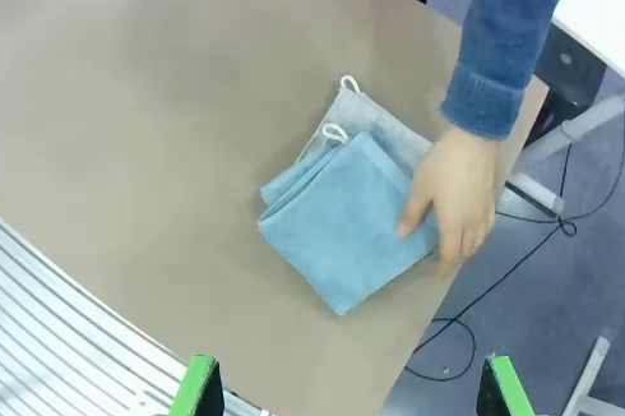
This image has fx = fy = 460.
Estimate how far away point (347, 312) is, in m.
0.548
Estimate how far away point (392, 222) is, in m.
0.535
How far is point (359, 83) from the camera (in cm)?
60.4
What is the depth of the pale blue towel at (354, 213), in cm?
53.4
